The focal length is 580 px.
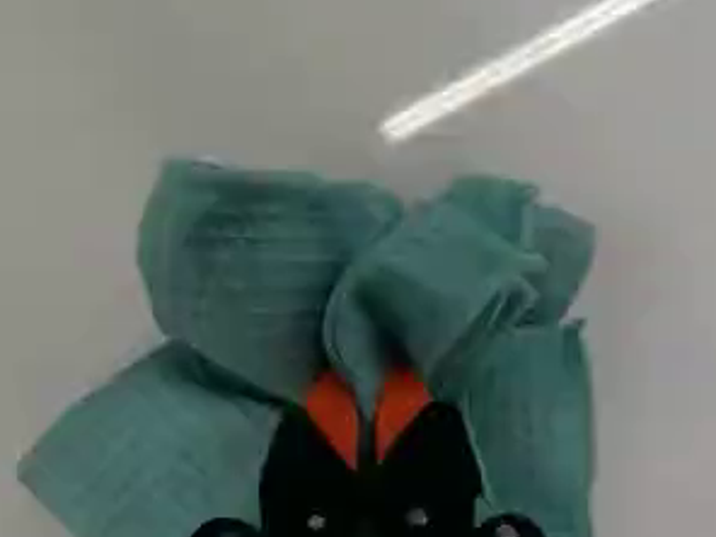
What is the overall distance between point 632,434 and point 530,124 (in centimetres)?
13.1

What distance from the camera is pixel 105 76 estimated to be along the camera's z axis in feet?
0.838

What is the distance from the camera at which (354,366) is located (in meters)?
0.146

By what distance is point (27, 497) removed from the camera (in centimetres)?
21.2

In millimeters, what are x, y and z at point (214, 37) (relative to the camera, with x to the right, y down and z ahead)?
(-64, -102, 260)

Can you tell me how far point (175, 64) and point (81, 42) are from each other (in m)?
0.044

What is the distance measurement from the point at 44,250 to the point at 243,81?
0.355 ft

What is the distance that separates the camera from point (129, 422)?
184 millimetres

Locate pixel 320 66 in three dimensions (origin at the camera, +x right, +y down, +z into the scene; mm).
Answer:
(-16, -88, 255)

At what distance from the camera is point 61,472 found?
0.609ft

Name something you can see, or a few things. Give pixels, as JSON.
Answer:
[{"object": "green towel", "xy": [238, 269]}]

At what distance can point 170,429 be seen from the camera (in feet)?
0.595

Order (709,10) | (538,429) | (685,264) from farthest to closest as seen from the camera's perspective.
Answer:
1. (709,10)
2. (685,264)
3. (538,429)

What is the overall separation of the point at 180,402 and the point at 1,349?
0.305ft

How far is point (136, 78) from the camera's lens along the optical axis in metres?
0.255

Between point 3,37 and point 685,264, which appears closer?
point 685,264

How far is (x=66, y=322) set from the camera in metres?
0.229

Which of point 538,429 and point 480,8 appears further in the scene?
point 480,8
